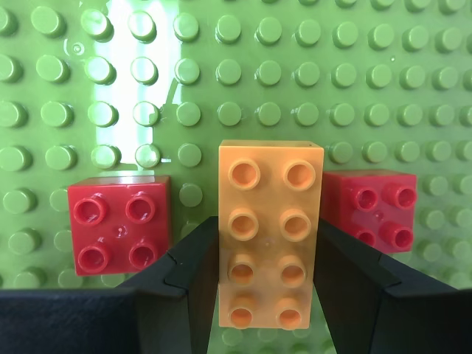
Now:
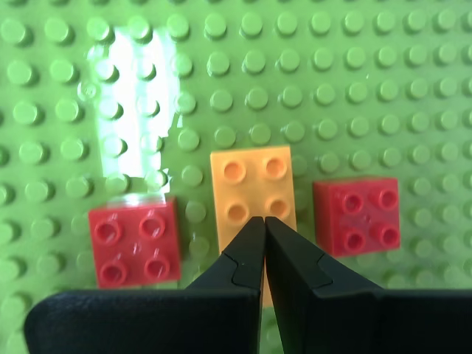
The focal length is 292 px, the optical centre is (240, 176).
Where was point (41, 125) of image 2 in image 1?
[19, 82]
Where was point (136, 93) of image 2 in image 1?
[132, 55]
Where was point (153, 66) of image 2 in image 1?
[154, 24]
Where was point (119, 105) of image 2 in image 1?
[112, 68]
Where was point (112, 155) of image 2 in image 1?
[100, 125]
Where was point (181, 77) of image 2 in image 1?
[185, 40]
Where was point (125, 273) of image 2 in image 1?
[107, 259]
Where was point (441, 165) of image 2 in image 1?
[461, 164]
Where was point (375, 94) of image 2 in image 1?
[399, 80]
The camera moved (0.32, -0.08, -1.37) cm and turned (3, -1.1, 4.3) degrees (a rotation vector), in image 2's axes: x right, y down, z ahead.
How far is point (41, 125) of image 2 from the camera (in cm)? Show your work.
In image 1: (19, 82)
Lens distortion: small
Corrected for the turn = (19, 82) rotated by (-3, 1.1, -4.3) degrees = (25, 116)
Disparity in x = 25 - 41 = -16 px
Pixels from centre = 25 - 240 = -215 px
Depth = (focal length * move right - pixels from centre * move ahead) / disparity = (292 * 0.32 - (-215) * (-1.37)) / (-16) = (93.44 - 294.55) / (-16) = -201.11 / (-16) = 12.6 cm
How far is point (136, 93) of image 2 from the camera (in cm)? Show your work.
In image 1: (132, 55)
Lens distortion: small
Corrected for the turn = (132, 55) rotated by (-3, 1.1, -4.3) degrees = (132, 81)
Disparity in y = 81 - 93 = -12 px
Pixels from centre = 81 - 176 = -95 px
Depth = (focal length * move down - pixels from centre * move ahead) / disparity = (292 * (-0.08) - (-95) * (-1.37)) / (-12) = (-23.36 - 130.15) / (-12) = -153.51 / (-12) = 12.8 cm
